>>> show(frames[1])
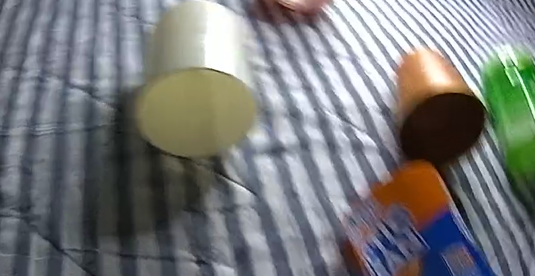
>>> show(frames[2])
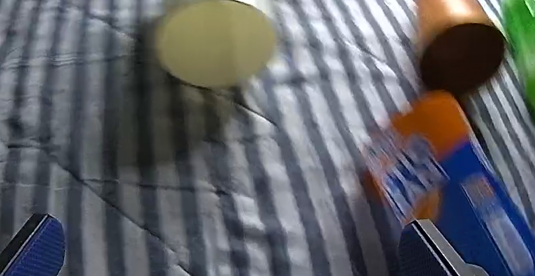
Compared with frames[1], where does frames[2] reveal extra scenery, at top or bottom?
bottom
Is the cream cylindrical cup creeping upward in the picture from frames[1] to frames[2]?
yes
